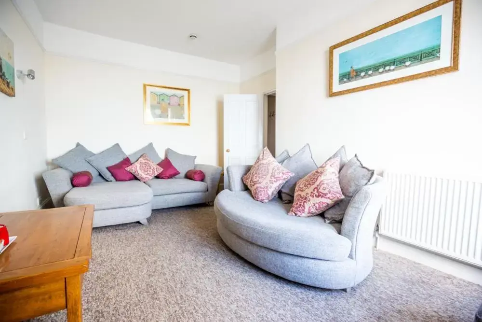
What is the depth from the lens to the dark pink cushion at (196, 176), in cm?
365.2
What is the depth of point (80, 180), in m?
2.779
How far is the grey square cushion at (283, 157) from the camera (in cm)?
262.9
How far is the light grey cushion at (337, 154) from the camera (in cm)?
206.6
